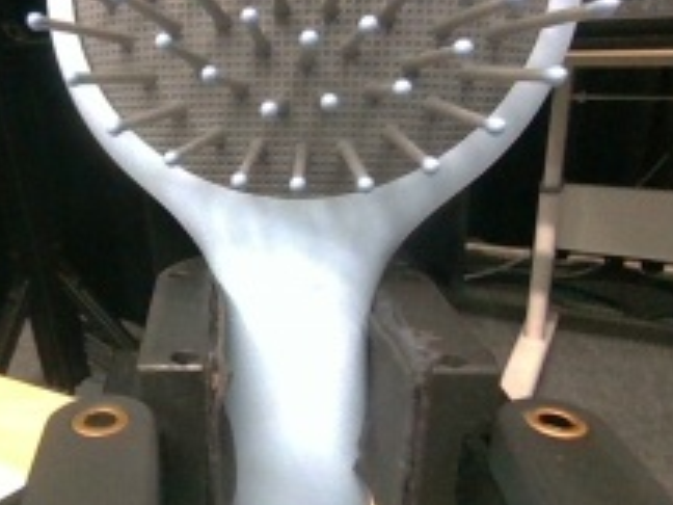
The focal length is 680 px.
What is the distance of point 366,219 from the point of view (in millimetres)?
90

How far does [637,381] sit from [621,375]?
0.034 m

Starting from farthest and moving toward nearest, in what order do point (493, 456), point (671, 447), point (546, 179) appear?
point (546, 179) > point (671, 447) > point (493, 456)

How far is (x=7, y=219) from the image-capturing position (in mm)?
1287

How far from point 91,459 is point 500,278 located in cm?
201.9

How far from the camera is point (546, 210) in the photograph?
5.103 ft

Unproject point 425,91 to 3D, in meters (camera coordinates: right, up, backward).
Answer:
(0.010, 0.019, -0.086)

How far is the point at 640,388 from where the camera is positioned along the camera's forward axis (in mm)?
1575

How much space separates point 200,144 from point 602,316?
1901 millimetres

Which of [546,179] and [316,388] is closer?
[316,388]

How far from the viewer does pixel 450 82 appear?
8.7 centimetres

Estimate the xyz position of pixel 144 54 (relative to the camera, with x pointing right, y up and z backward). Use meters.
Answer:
(-0.024, 0.024, -0.082)

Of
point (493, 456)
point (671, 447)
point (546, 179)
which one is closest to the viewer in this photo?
point (493, 456)

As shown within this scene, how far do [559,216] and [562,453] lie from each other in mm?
1575

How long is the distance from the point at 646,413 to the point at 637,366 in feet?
0.578

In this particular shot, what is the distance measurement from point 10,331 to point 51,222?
250 millimetres

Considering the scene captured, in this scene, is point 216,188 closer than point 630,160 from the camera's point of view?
Yes

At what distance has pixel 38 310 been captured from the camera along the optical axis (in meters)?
1.385

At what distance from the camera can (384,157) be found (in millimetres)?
88

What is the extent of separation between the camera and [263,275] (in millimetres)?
88

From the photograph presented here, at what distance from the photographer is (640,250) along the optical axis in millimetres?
1589

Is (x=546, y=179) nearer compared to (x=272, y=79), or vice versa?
(x=272, y=79)

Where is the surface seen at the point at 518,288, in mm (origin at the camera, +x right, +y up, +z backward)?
(488, -101, -1970)
